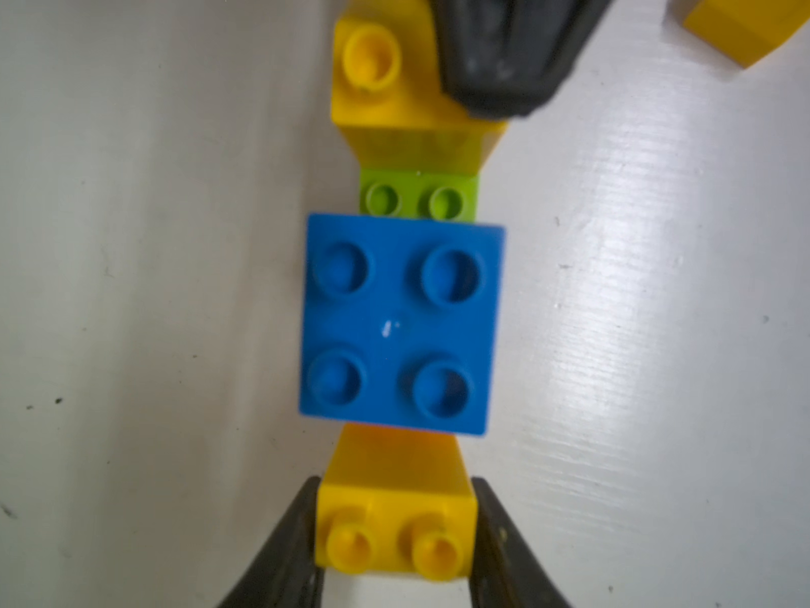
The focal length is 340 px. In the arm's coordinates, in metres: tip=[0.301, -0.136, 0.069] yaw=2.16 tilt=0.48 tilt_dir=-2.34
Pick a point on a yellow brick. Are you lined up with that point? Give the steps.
Yellow brick: pixel (396, 499)
Spot straight below the gripper: (397, 494)
Gap right in the image ~ 0.003 m
Gap up in the image ~ 0.011 m
Image right, in the arm's axes = (cos(yaw), sin(yaw)) = (cos(2.16), sin(2.16)) = (-0.556, 0.831)
Image up, in the arm's axes = (-sin(yaw), cos(yaw)) = (-0.831, -0.556)
Move = gap right * image right + gap up * image up = 0.003 * (-0.556, 0.831) + 0.011 * (-0.831, -0.556) = (-0.011, -0.004) m
Target = tip + move = (0.301, -0.136) + (-0.011, -0.004) = (0.290, -0.140) m
Length of the move = sqrt((-0.011)**2 + (-0.004)**2) = 0.012 m
Lined up (within 0.02 m)? 0.012 < 0.02, so yes
